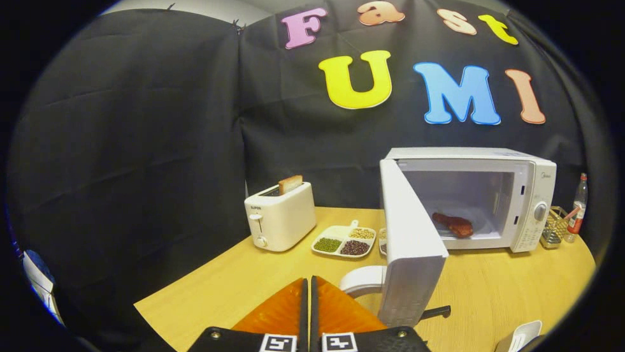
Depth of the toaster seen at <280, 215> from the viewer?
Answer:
About 48.4cm.
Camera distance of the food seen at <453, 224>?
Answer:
Around 40.7cm.
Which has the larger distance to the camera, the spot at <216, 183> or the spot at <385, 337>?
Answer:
The spot at <216, 183>.
